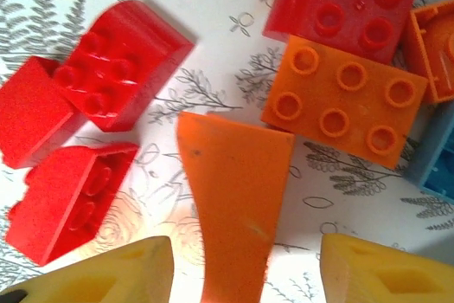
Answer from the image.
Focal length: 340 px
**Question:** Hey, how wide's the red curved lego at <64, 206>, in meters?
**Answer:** 0.035 meters

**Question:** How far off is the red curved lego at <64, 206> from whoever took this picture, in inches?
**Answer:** 4.7 inches

